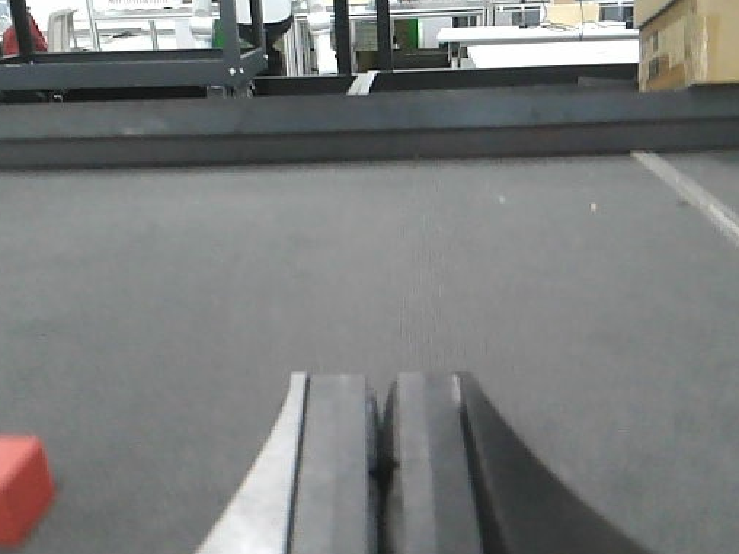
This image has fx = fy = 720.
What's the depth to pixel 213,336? ~0.529 meters
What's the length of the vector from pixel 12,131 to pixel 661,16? ~0.877 meters
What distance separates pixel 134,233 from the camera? ~0.733 meters
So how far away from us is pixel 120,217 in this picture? ~0.782 meters
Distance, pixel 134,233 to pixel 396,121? ~0.360 meters
